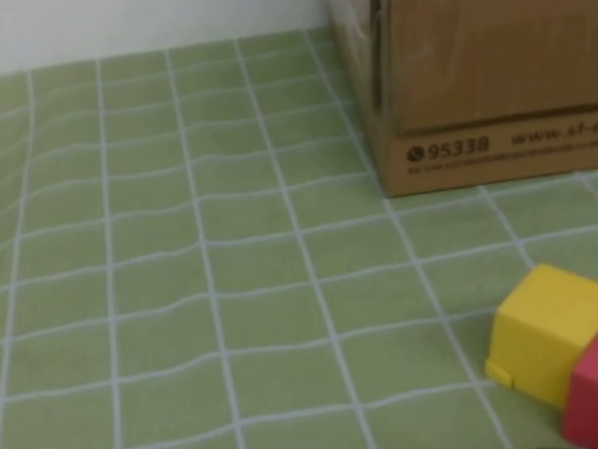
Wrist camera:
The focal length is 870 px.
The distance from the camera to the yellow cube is thirty-three centimetres.
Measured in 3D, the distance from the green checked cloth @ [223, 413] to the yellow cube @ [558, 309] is thirteen centimetres.
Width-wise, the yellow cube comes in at three centimetres.
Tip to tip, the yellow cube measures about five centimetres.
